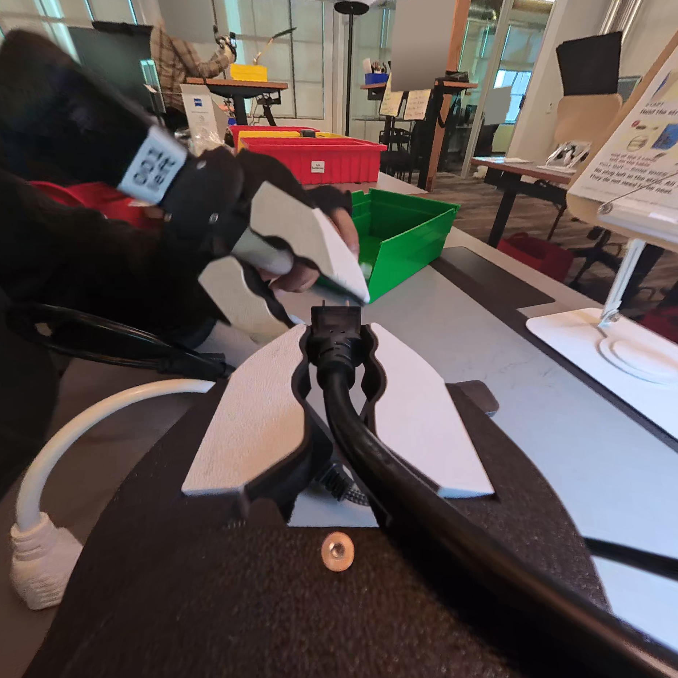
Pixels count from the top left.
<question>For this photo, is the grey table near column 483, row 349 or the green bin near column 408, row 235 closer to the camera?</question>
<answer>The grey table</answer>
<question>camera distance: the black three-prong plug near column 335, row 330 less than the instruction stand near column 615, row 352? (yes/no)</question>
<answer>Yes</answer>
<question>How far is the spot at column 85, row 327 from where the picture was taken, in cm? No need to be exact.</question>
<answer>About 35 cm</answer>
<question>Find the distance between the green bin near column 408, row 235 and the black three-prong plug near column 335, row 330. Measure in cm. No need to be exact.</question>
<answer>About 36 cm</answer>
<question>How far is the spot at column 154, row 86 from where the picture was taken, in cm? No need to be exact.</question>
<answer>About 229 cm</answer>
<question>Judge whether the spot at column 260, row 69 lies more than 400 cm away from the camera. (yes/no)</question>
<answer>No</answer>
